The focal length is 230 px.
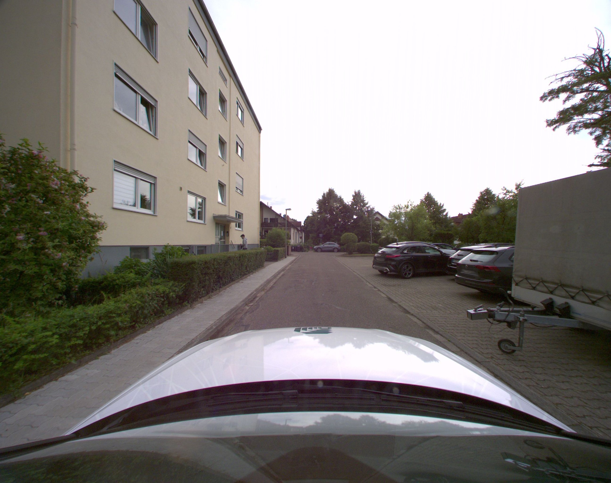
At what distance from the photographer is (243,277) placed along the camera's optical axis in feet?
29.3

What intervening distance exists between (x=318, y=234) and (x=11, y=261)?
40.7 metres

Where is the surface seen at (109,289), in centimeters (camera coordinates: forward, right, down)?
(475, -417, 102)

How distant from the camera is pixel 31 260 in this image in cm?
328

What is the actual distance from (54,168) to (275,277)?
7453mm

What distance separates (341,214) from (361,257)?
67.3ft

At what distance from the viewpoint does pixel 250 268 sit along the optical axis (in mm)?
9732

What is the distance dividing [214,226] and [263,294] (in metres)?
7.70

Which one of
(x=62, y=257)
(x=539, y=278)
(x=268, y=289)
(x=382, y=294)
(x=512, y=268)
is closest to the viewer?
(x=62, y=257)

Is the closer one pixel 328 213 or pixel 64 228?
pixel 64 228

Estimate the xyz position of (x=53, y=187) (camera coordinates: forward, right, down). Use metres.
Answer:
(3.36, -3.77, -0.76)

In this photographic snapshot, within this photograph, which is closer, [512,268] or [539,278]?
[539,278]

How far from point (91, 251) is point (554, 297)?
7.68 metres

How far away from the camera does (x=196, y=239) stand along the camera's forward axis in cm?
1112

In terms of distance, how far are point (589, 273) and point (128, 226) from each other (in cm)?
1001

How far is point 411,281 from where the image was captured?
29.9ft

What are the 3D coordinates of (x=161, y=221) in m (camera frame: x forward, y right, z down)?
(8.55, -5.54, -0.70)

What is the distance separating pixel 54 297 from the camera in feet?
12.9

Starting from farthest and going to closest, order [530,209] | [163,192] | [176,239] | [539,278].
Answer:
1. [176,239]
2. [163,192]
3. [530,209]
4. [539,278]

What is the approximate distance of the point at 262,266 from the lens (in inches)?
473

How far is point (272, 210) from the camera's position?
52628mm

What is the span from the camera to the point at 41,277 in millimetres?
3495

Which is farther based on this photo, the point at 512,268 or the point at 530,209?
the point at 512,268
